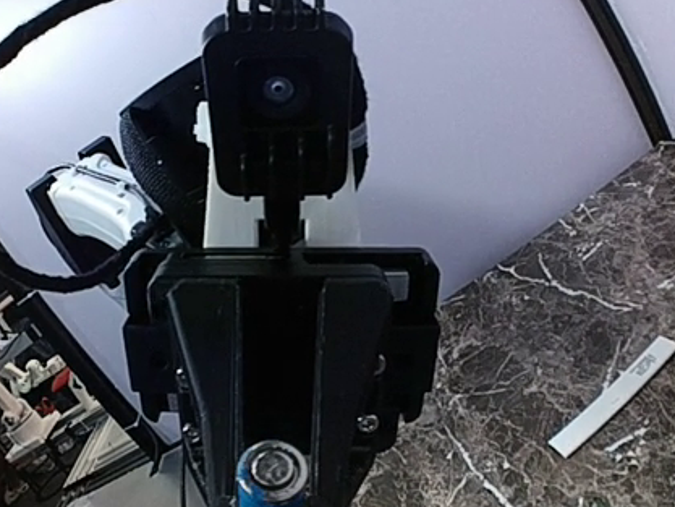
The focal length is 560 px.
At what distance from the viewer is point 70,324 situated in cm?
83.0

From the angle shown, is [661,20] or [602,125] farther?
[602,125]

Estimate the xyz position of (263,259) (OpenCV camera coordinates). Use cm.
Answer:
(-2.3, 0.2, 17.1)

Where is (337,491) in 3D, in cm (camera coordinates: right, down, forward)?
(0.1, 5.3, 11.8)

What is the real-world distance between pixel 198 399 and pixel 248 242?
69 mm

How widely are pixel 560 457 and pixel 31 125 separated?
811 mm

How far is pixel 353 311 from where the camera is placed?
149mm

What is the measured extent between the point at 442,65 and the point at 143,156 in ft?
2.117

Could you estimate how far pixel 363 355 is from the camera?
5.53 inches

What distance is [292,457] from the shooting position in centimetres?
8.0

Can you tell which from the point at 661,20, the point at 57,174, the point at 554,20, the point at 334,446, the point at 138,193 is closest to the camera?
the point at 334,446

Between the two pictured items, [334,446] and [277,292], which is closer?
[334,446]

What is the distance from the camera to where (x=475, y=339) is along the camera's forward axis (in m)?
0.685

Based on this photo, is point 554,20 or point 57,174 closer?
point 57,174

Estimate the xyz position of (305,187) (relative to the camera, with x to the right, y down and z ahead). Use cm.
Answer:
(-0.9, -1.8, 14.9)

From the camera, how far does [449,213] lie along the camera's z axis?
2.731ft

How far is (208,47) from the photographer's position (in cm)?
12.2

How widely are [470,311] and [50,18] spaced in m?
0.681

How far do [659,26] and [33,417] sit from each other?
162.5cm

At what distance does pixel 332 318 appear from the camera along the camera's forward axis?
14.6 centimetres

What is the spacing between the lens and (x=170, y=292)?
0.494 feet

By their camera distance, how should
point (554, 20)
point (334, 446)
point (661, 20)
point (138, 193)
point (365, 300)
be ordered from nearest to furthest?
point (334, 446)
point (365, 300)
point (138, 193)
point (661, 20)
point (554, 20)

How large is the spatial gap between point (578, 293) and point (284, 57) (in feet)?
1.939
